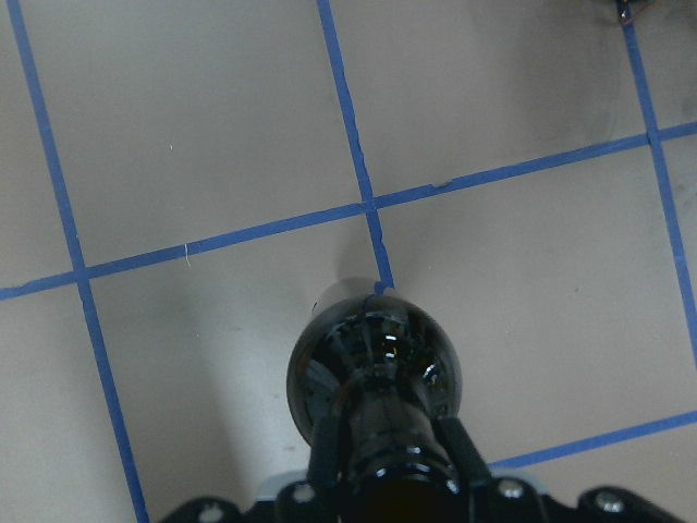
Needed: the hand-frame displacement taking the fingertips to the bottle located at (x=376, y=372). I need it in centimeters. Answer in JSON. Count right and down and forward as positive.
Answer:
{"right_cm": 0, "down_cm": -2, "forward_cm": 2}
